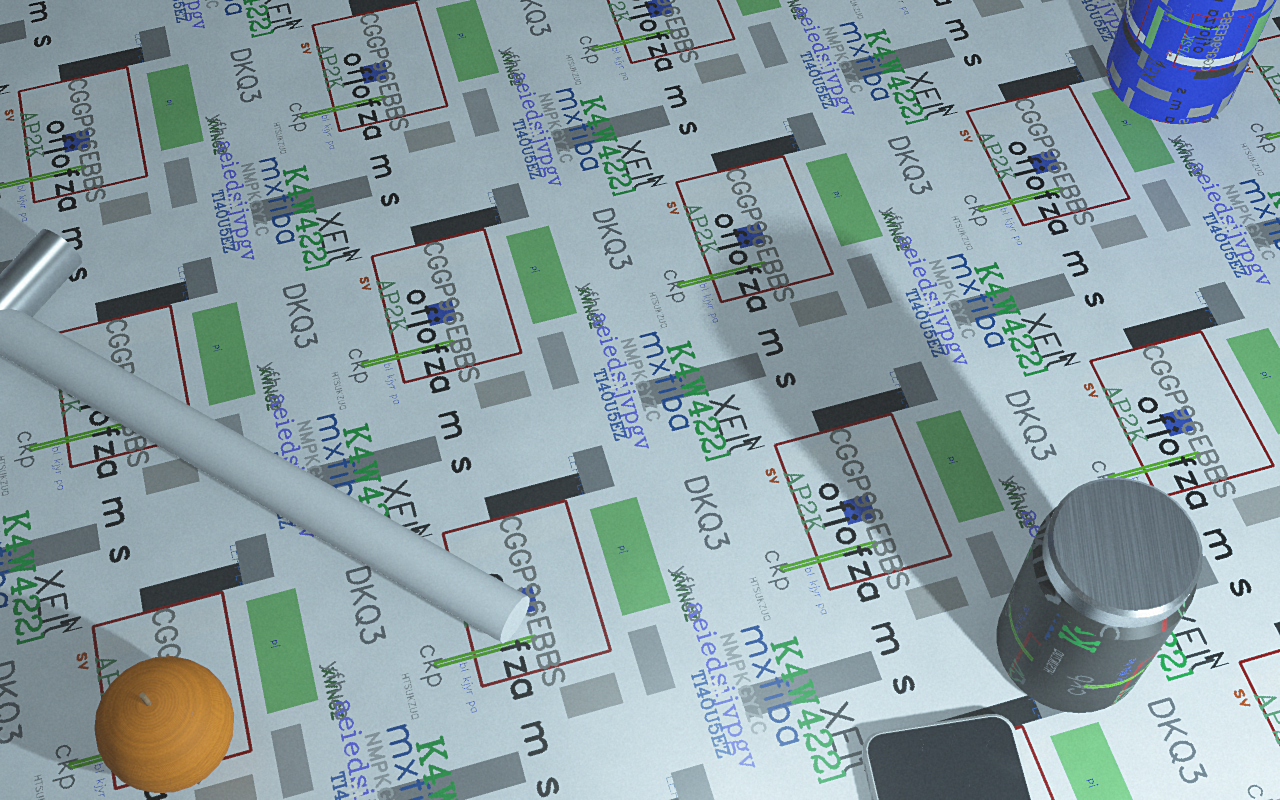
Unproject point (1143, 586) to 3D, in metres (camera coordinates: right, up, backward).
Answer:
(0.203, -0.075, -0.680)

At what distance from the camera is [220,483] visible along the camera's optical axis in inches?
33.03

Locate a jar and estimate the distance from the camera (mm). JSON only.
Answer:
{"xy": [1098, 594], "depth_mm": 678}

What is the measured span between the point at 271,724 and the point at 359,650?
0.171 ft

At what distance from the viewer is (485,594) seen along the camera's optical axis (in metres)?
0.780

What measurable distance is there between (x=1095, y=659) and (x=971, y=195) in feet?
1.000

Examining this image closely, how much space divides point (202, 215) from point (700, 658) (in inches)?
14.64

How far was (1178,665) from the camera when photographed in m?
0.785

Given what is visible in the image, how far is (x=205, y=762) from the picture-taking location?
2.409ft

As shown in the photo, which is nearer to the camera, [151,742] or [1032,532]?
[151,742]

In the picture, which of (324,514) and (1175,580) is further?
(324,514)

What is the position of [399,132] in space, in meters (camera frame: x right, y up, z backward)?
(-0.135, 0.151, -0.947)

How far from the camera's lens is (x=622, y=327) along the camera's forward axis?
88.1 cm

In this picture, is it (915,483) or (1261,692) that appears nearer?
(1261,692)

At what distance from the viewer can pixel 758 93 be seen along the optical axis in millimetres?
957

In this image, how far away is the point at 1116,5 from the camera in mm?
986

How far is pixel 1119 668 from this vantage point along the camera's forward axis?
71.9 centimetres

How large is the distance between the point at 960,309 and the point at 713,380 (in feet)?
0.450
